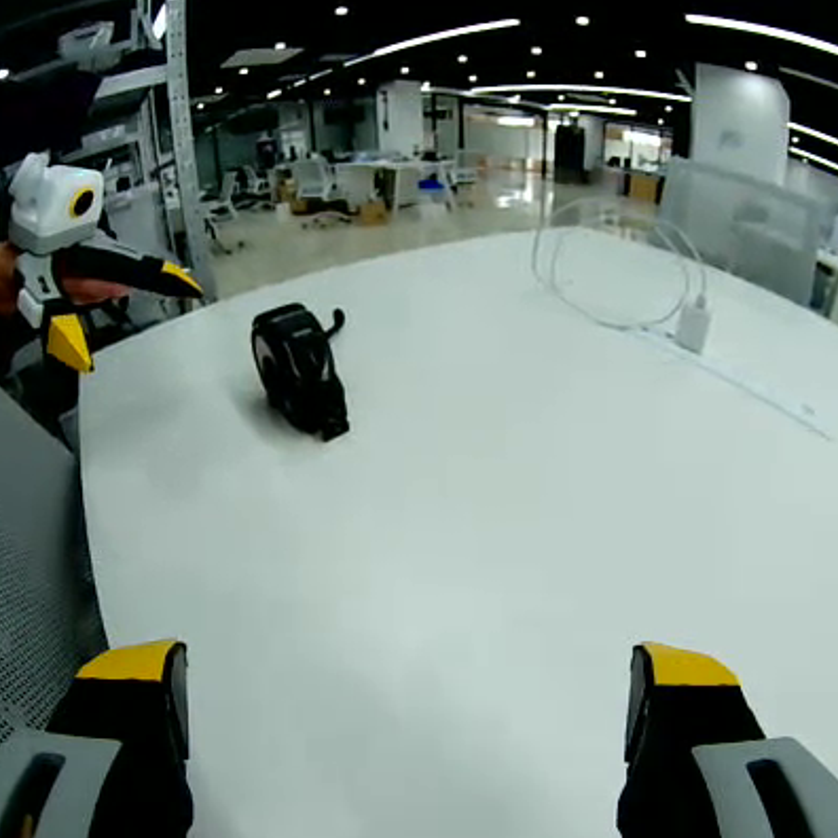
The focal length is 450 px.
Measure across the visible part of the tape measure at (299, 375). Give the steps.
Actual size ≈ 9.9 cm
Edges: (297, 303), (302, 430)
Size in the image = √((302 − 297)² + (430 − 303)²) = 127 px
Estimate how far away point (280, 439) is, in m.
0.331
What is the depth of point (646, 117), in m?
4.301
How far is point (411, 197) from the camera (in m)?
4.442
